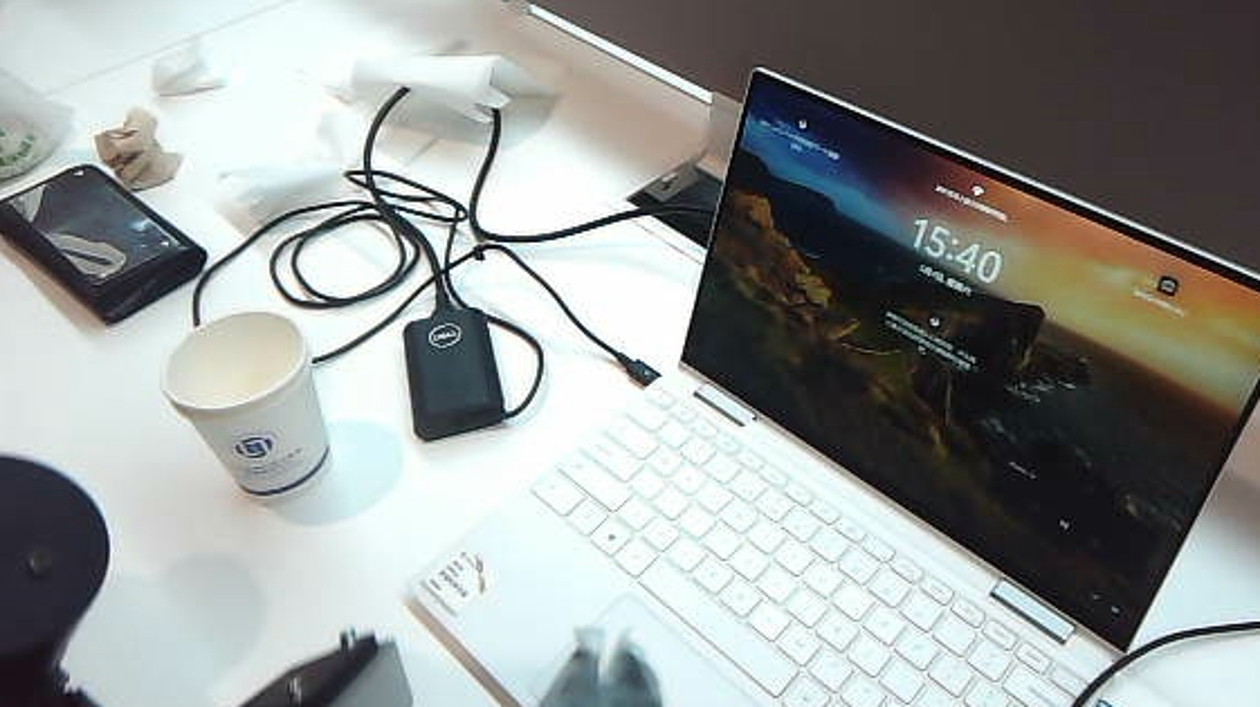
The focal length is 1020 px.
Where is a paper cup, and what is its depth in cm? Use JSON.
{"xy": [250, 398], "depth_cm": 52.6}
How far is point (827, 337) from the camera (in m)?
0.572
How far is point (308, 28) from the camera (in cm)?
102.7
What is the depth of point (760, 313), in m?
0.601
